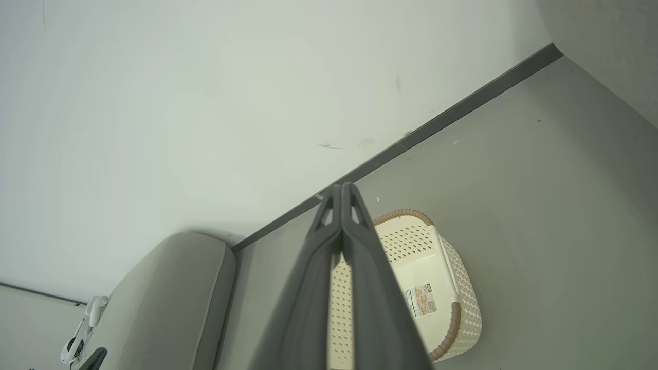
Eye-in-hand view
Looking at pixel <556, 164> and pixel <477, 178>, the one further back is pixel <477, 178>.
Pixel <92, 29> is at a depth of 457 mm.
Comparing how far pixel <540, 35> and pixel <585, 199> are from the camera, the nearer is pixel <585, 199>.
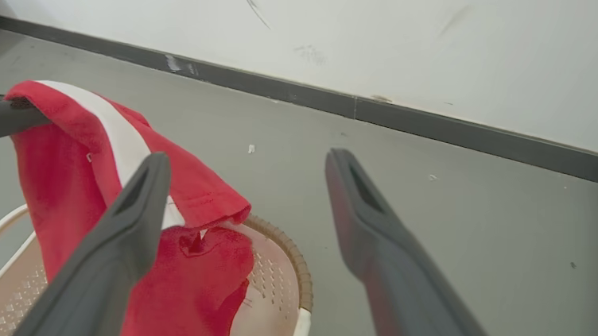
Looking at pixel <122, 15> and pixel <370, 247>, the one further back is pixel <122, 15>.
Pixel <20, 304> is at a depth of 344 mm.
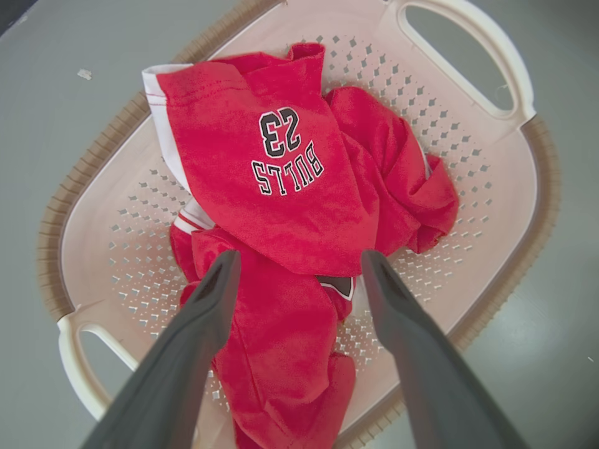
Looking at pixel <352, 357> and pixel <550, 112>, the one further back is pixel <550, 112>.
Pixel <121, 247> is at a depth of 239 mm.
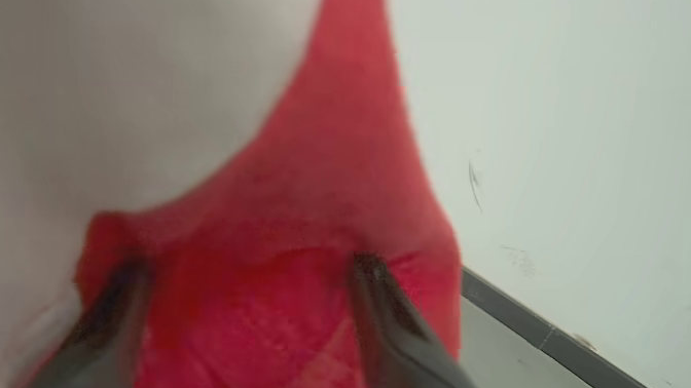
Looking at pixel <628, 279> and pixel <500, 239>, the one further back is pixel <500, 239>.
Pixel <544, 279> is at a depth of 628 mm.
